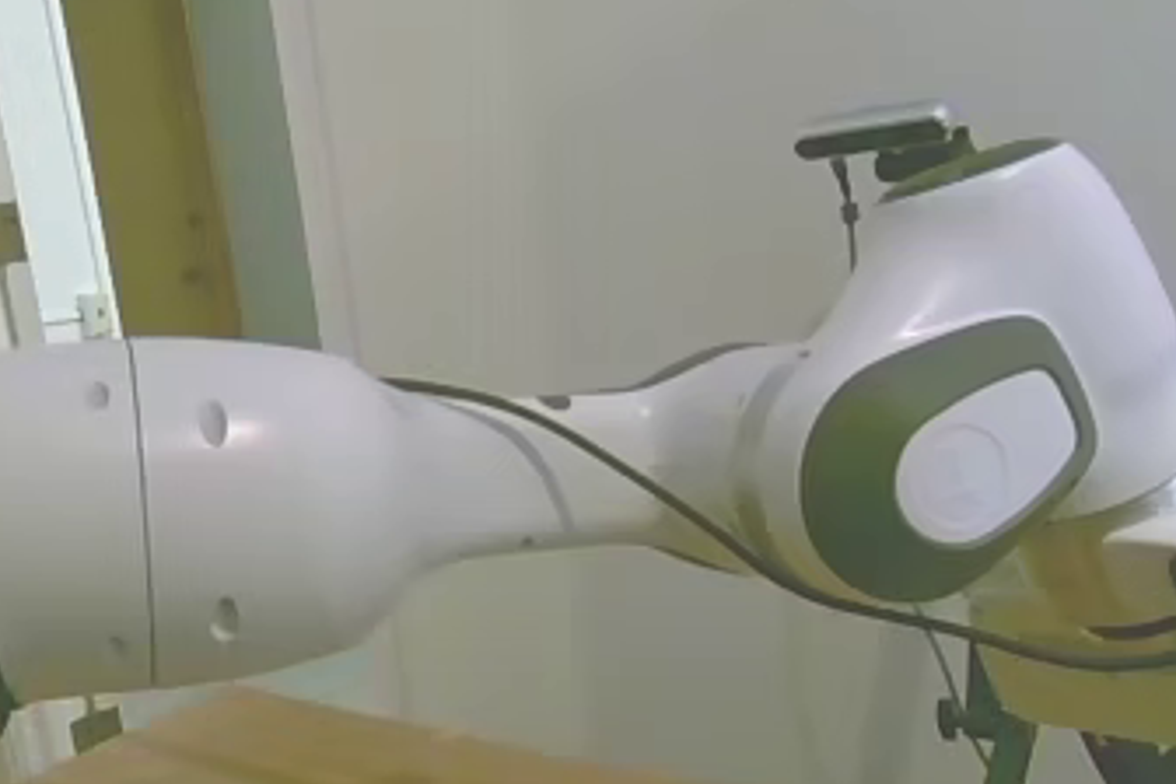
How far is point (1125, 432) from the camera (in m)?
0.481
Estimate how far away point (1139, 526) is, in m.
0.487
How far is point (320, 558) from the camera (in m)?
0.395
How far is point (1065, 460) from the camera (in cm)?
45.4
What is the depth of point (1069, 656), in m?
0.577
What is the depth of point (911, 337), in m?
0.460
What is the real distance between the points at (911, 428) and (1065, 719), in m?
0.232
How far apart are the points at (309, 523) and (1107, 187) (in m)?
0.305
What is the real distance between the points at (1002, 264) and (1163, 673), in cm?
18.6
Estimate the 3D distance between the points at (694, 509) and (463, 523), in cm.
9.1
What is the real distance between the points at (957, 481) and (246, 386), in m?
0.231
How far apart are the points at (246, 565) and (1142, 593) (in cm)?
32.4
